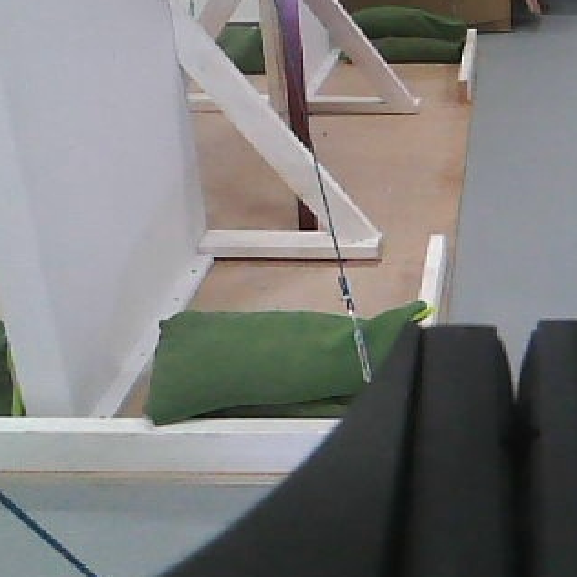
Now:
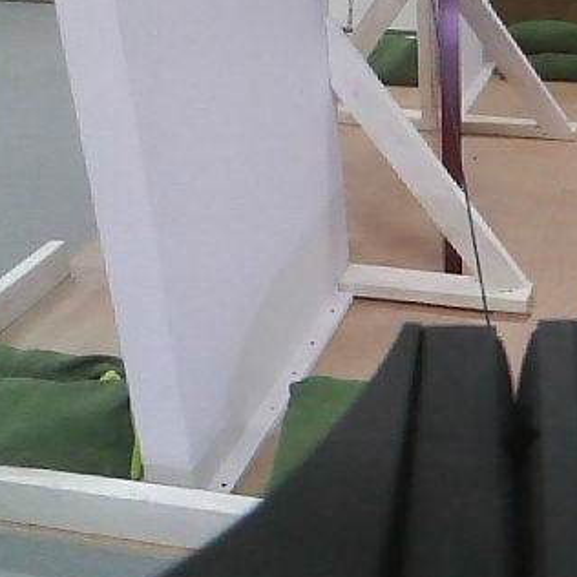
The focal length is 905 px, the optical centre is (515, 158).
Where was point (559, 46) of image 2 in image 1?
[400, 30]
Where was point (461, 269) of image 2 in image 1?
[315, 226]
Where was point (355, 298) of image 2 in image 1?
[215, 259]
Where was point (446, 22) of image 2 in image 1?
[285, 4]
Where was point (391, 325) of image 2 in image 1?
[253, 279]
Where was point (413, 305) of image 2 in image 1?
[271, 261]
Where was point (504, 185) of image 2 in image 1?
[353, 155]
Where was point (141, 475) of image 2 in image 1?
[23, 412]
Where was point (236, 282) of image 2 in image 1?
[102, 236]
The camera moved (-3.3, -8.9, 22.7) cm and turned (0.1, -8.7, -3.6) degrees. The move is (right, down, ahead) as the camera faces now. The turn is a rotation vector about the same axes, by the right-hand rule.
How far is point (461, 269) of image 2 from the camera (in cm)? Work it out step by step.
Same point in image 1: (315, 226)
Lens distortion: small
Without the rotation = (315, 226) rotated by (-0.1, 8.7, 3.6) degrees = (452, 218)
Parallax in y = 218 − 269 = -51 px
Pixels from centre = 218 − 158 = 60 px
Depth = (focal length × move down − pixels from centre × move ahead) / parallax = (905 × (-8.9) − 60 × 22.7) / (-51) = (-8054.5 − 1362) / (-51) = -9416.5 / (-51) = 184.6 cm
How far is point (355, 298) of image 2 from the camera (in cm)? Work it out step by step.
Same point in image 1: (215, 259)
Lens distortion: small
Without the rotation = (215, 259) rotated by (-0.1, 8.7, 3.6) degrees = (356, 243)
Parallax in y = 243 − 298 = -55 px
Pixels from centre = 243 − 158 = 85 px
Depth = (focal length × move down − pixels from centre × move ahead) / parallax = (905 × (-8.9) − 85 × 22.7) / (-55) = (-8054.5 − 1929.5) / (-55) = -9984 / (-55) = 181.5 cm
